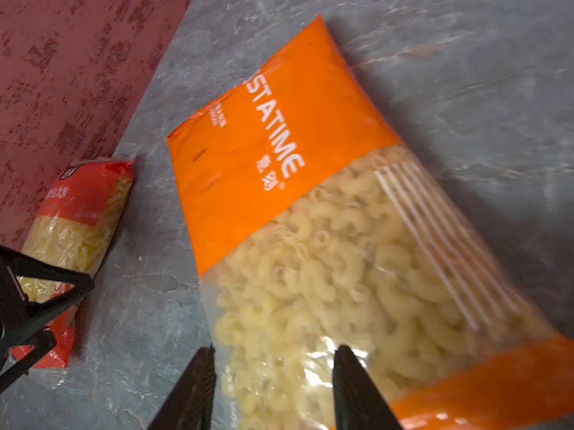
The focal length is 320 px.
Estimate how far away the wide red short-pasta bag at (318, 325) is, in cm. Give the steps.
Actual size ≈ 16.9 cm
Opposite edges: (229, 400), (457, 210)
Size in the image = √((457 - 229)² + (400 - 210)²) = 297 px
Depth = focal length · actual size / size in the image = 320 · 16.9 / 297 = 18.2 cm
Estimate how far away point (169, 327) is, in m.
0.271
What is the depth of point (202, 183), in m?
0.259
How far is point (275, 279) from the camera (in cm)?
19.6
